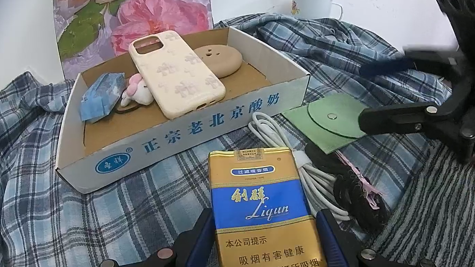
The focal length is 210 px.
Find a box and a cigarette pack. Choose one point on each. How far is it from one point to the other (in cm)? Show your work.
Box: pixel (212, 132), depth: about 17.2 cm
Cigarette pack: pixel (267, 218), depth: about 10.4 cm
Offset across the image: about 6.9 cm
Depth offset = 17.2 - 10.4 = 6.8 cm
Straight-line distance = sqrt(offset across the image^2 + depth offset^2) = sqrt(6.9^2 + 6.8^2) = 9.7 cm
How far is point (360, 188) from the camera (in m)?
0.13
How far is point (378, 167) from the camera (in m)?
0.17
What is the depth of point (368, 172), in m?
0.17
